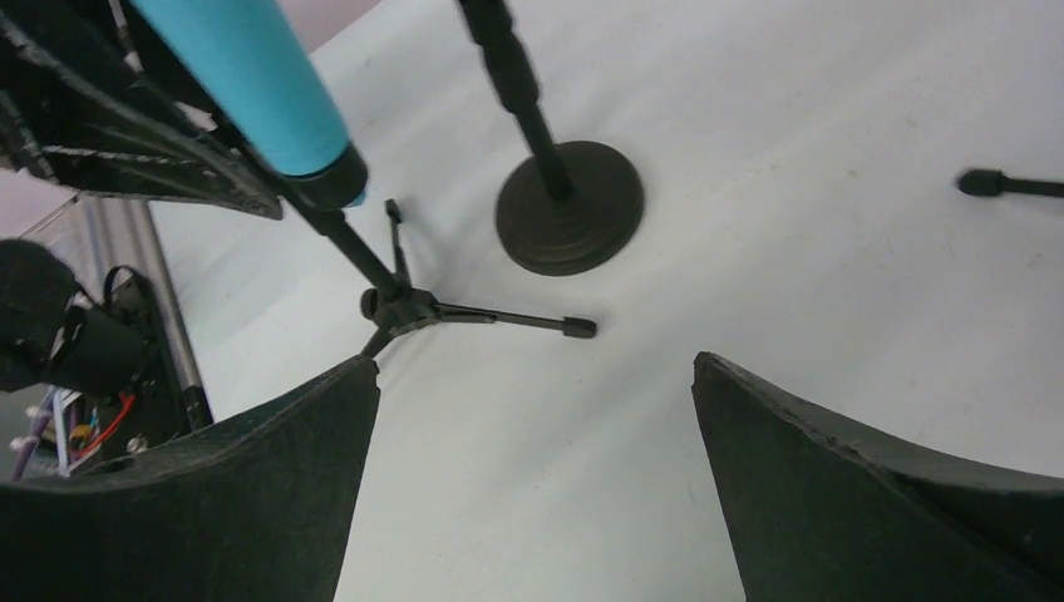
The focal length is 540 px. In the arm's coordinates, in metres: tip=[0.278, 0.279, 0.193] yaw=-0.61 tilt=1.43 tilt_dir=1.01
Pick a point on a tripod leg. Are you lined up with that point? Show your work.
Tripod leg: at (574, 326)
Where the gripper would land if it went straight down: (634, 492)
Gap right in the picture ≈ -0.028 m
Gap up in the picture ≈ 0.099 m
Picture right, in the arm's axes = (cos(yaw), sin(yaw)) = (cos(-0.61), sin(-0.61)) = (0.820, -0.573)
Picture up, in the arm's axes = (-sin(yaw), cos(yaw)) = (0.573, 0.820)
Move = gap right × picture right + gap up × picture up = -0.028 × (0.820, -0.573) + 0.099 × (0.573, 0.820) = (0.034, 0.097) m
New position = tip + move = (0.278, 0.279) + (0.034, 0.097) = (0.312, 0.376) m
Length of the move = √(0.034² + 0.097²) = 0.103 m
Lined up (within 0.02 m)? 0.103 ≥ 0.02, so no
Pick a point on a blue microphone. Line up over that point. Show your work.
Blue microphone: at (231, 38)
Where the gripper would land if it went straight down: (634, 492)
Gap right in the picture ≈ -0.061 m
Gap up in the picture ≈ 0.070 m
Picture right, in the arm's axes = (cos(yaw), sin(yaw)) = (cos(-0.61), sin(-0.61)) = (0.820, -0.573)
Picture up, in the arm's axes = (-sin(yaw), cos(yaw)) = (0.573, 0.820)
Move = gap right × picture right + gap up × picture up = -0.061 × (0.820, -0.573) + 0.070 × (0.573, 0.820) = (-0.010, 0.092) m
New position = tip + move = (0.278, 0.279) + (-0.010, 0.092) = (0.268, 0.371) m
Length of the move = √((-0.010)² + 0.092²) = 0.093 m
Lined up to begin with (within 0.02 m)? 0.093 ≥ 0.02, so no
